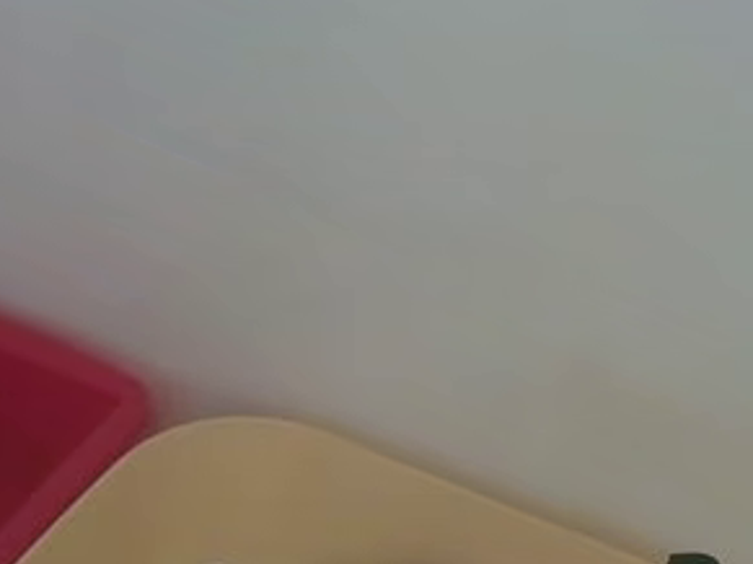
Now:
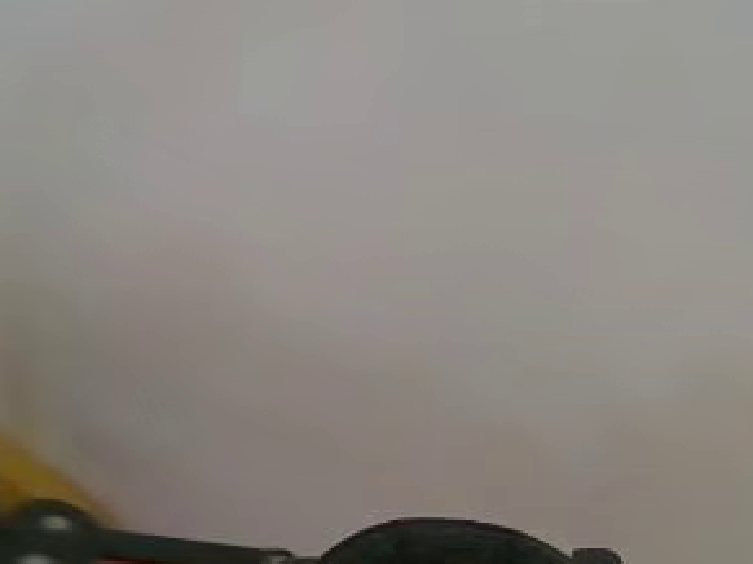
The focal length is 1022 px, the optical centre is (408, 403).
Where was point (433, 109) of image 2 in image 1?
out of view
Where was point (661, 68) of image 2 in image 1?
out of view
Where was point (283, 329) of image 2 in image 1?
out of view
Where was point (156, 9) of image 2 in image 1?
out of view
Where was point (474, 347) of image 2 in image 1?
out of view
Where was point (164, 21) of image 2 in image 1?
out of view
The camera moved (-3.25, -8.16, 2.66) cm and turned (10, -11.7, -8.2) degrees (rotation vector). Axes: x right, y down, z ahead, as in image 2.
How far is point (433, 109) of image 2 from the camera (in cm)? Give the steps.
Match in image 1: out of view, so can't triangulate
Estimated depth ≈ 26.4 cm
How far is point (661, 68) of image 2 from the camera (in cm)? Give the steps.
Match in image 1: out of view, so can't triangulate
Estimated depth ≈ 22.6 cm
